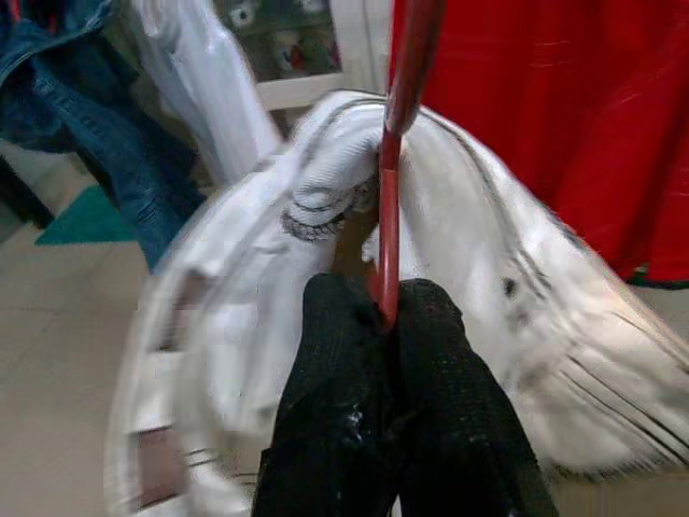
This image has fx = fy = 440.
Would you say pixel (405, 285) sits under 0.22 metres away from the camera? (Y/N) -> Y
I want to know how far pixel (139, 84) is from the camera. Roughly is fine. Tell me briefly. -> Pixel (139, 84) sits about 0.48 metres away.
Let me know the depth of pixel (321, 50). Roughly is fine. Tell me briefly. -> About 0.98 metres.
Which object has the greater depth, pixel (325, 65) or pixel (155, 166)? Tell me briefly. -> Pixel (325, 65) is more distant.
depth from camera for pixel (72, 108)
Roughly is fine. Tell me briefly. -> I'd say 0.39 metres.
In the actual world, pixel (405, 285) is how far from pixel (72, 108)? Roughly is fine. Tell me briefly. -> approx 0.42 metres
